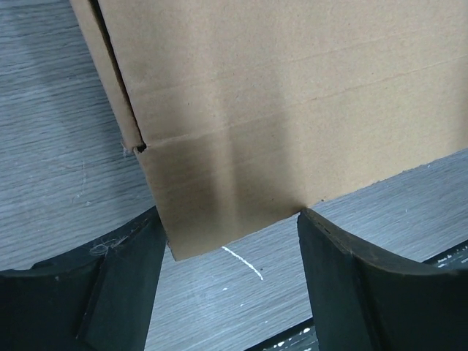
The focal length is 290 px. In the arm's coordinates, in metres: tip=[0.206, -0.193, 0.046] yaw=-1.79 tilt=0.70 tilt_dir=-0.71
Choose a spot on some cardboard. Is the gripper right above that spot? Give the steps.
Cardboard: at (260, 109)
Where the gripper would land: (230, 209)
Offset right in the image ≈ 0.006 m
Offset up in the image ≈ 0.052 m
Image right, in the arm's axes = (cos(yaw), sin(yaw)) = (cos(-1.79), sin(-1.79)) = (-0.217, -0.976)
Image up, in the arm's axes = (-sin(yaw), cos(yaw)) = (0.976, -0.217)
Move = offset right × image right + offset up × image up = 0.006 × (-0.217, -0.976) + 0.052 × (0.976, -0.217) = (0.049, -0.017) m
New position = tip + move = (0.206, -0.193) + (0.049, -0.017) = (0.255, -0.210) m
Distance to move = √(0.049² + (-0.017)²) = 0.052 m
Lined up (within 0.02 m)? 0.052 ≥ 0.02, so no
